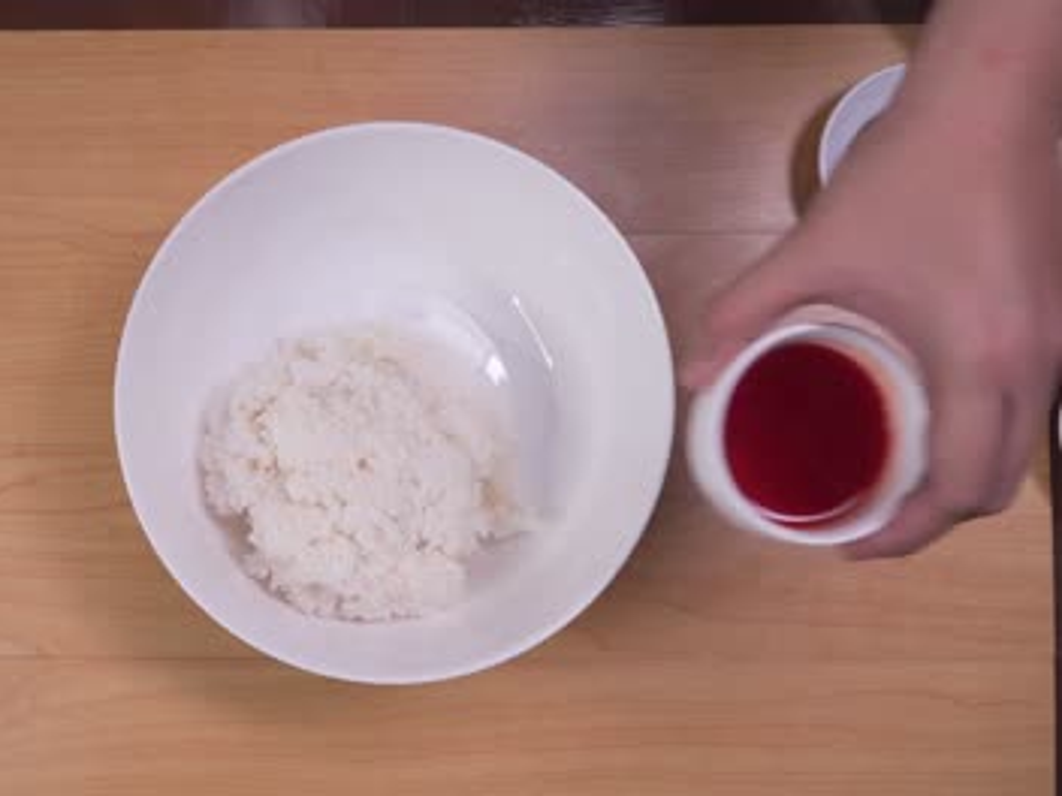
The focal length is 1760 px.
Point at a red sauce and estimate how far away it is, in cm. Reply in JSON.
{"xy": [807, 435], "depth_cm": 58.0}
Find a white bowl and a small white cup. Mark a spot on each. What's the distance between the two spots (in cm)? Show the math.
White bowl: at (454, 287), depth ≈ 66.4 cm
Small white cup: at (897, 426), depth ≈ 56.3 cm
Gap in the image plane ≈ 14.5 cm
Depth gap = 66.4 - 56.3 = 10.1 cm
Distance = √(gap in the image plane² + depth gap²) = √(14.5² + 10.1²) = 17.7 cm
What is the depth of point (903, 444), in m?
0.56
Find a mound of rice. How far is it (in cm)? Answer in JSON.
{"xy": [360, 471], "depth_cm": 62.0}
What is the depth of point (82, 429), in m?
0.65
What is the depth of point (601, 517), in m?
0.61
